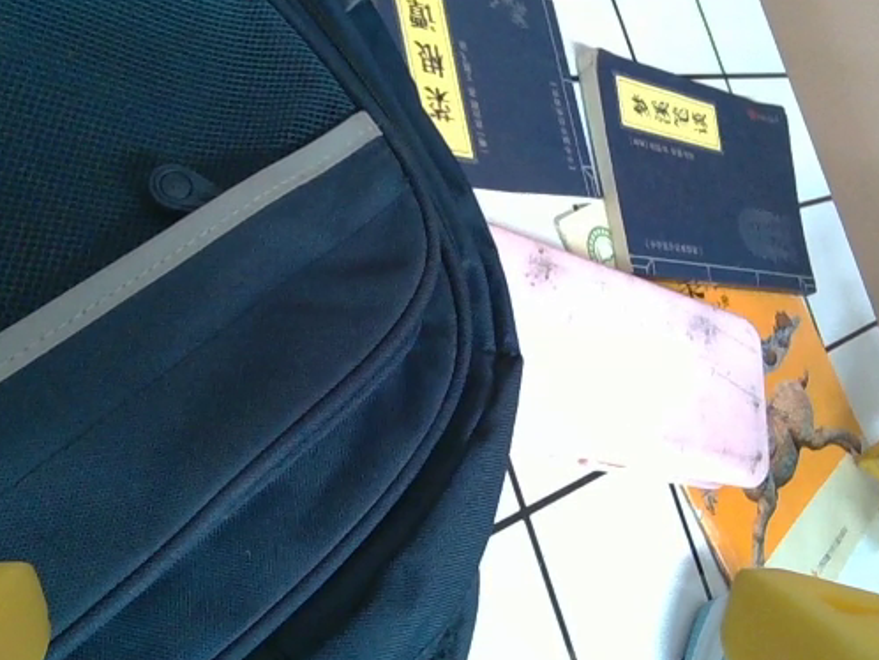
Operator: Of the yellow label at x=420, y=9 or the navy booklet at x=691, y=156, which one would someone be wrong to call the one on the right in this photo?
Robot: the yellow label
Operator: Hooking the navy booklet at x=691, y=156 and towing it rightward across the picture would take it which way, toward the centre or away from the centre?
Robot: away from the centre
